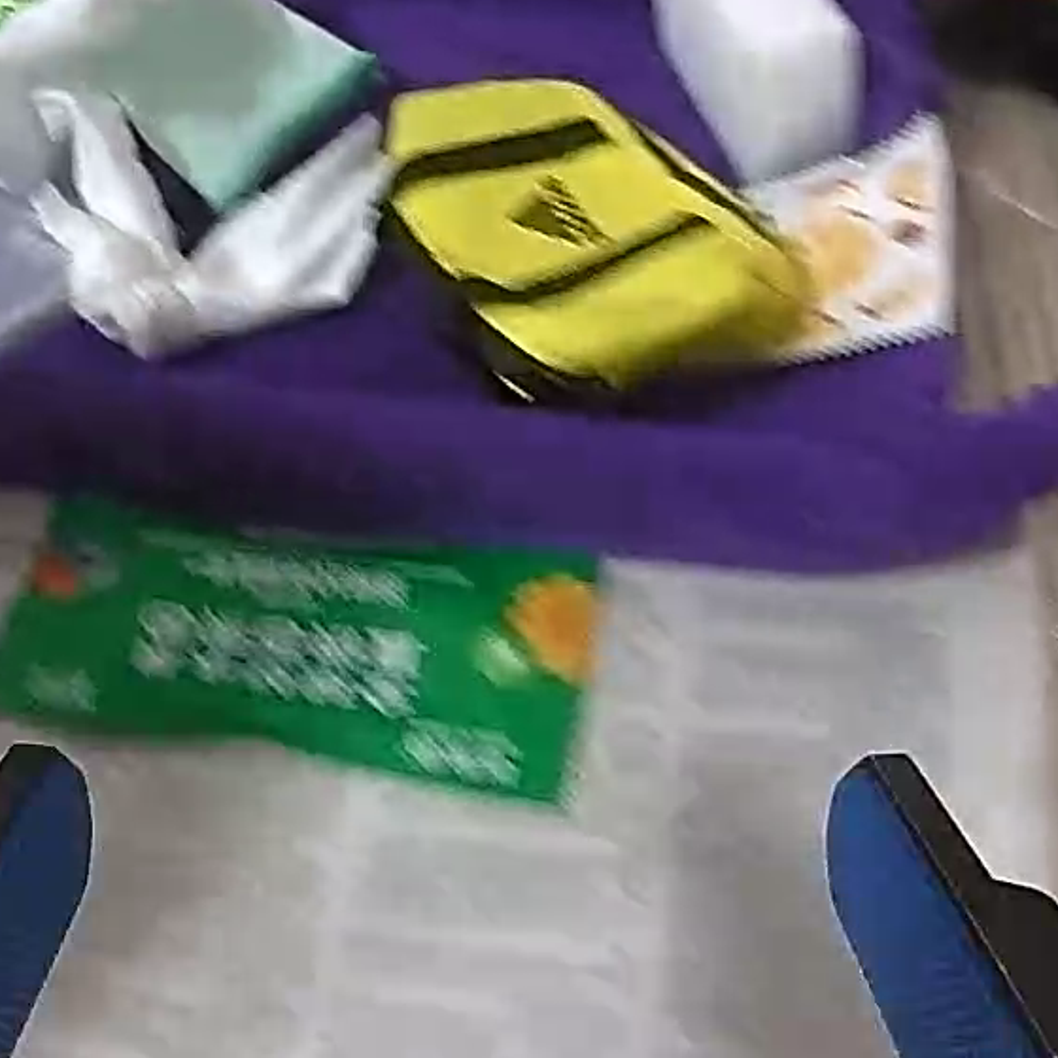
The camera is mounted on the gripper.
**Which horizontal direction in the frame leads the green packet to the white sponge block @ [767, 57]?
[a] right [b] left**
a

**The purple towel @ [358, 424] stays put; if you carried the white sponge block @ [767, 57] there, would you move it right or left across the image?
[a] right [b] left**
b

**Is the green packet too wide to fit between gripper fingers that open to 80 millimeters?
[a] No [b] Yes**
a

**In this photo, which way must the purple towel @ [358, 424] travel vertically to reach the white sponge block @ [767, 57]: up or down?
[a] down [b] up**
b

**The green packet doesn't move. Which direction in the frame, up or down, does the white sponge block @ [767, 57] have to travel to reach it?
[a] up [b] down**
b

